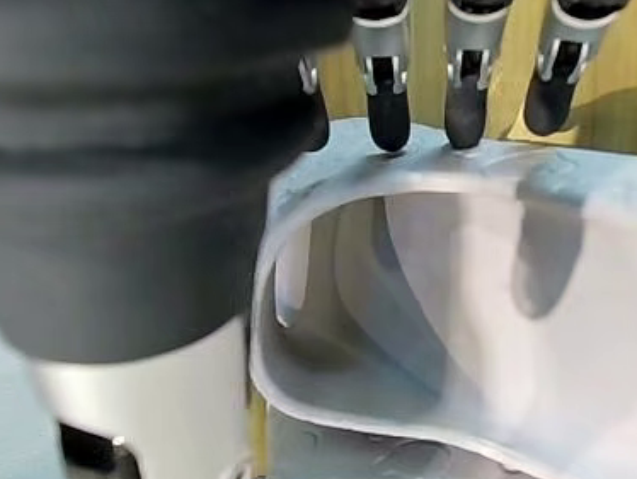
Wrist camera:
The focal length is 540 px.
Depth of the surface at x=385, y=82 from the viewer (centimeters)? 13.5 centimeters
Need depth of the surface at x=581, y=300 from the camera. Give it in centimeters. 15.4 centimeters
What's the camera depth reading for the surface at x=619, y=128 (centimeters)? 18.0 centimeters
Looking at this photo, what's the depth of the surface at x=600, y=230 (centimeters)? 14.4 centimeters
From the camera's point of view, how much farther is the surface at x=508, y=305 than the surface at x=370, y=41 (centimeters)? 4.6 centimeters
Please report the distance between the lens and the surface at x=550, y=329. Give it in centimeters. 16.2 centimeters
